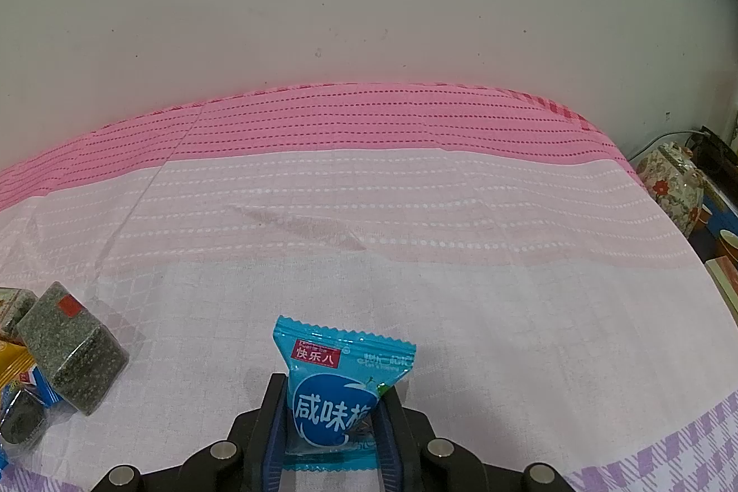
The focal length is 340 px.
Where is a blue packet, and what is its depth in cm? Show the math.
Pixel: (338, 372)
Opposite edges: (323, 449), (346, 330)
Apparent span = √((346 − 323)² + (449 − 330)²) = 121 px
Physical span ≈ 3.9 cm
Distance = focal length × physical span / apparent span = 340 × 3.9 / 121 = 11.0 cm
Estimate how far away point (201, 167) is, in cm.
24.6
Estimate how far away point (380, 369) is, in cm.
10.5
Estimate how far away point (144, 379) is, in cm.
13.4
